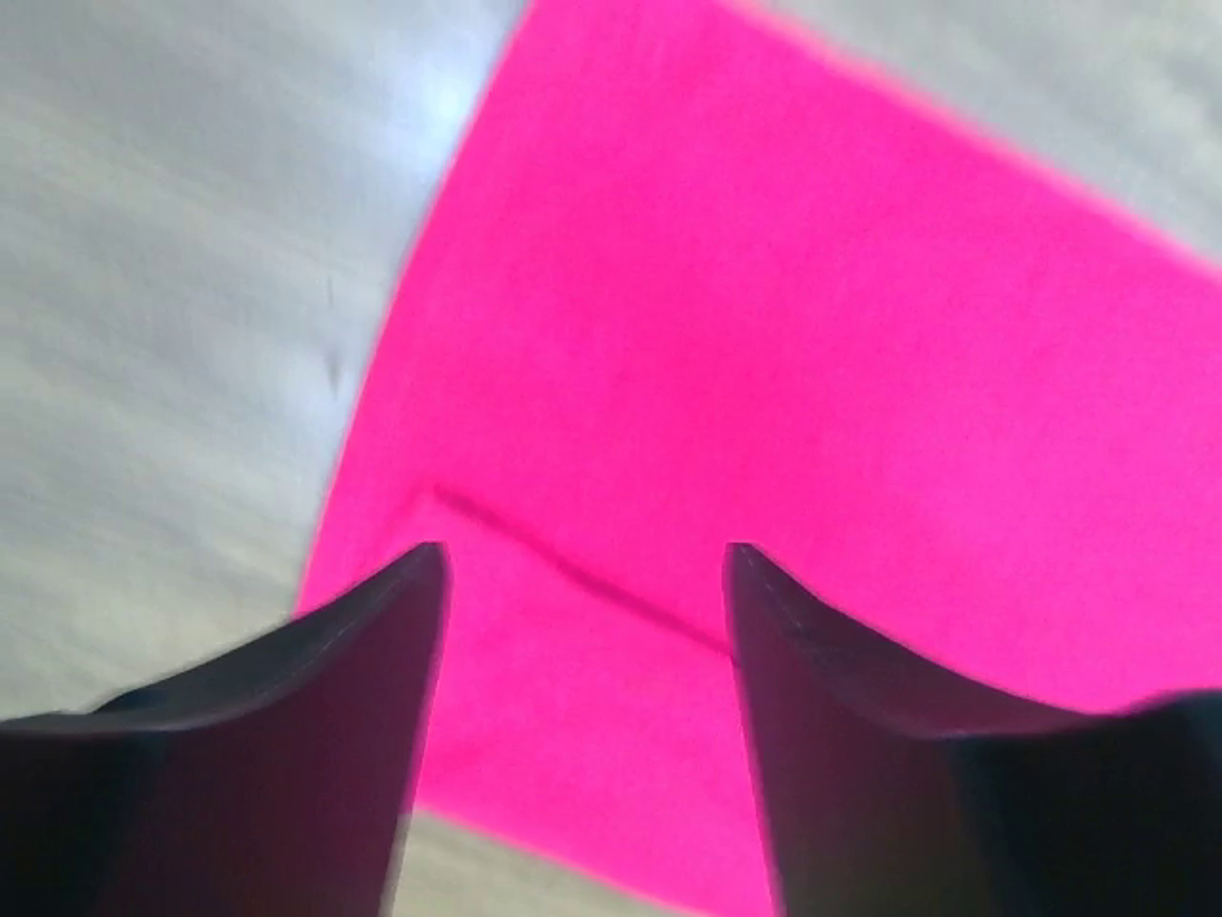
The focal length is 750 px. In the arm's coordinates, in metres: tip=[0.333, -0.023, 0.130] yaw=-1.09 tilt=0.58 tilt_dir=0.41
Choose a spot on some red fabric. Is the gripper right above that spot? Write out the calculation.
Red fabric: at (722, 297)
Spot straight below the gripper: (583, 424)
Error right in the picture: about 0.047 m
Error up in the picture: about 0.042 m
Picture right, in the arm's axes = (cos(yaw), sin(yaw)) = (cos(-1.09), sin(-1.09)) = (0.462, -0.887)
Picture up, in the arm's axes = (-sin(yaw), cos(yaw)) = (0.887, 0.462)
Move = error right * picture right + error up * picture up = 0.047 * (0.462, -0.887) + 0.042 * (0.887, 0.462) = (0.059, -0.022) m
Goal = tip + move = (0.333, -0.023) + (0.059, -0.022) = (0.392, -0.045) m
Distance to move = sqrt(0.059^2 + (-0.022)^2) = 0.063 m
Lined up (within 0.02 m)? 0.063 >= 0.02, so no
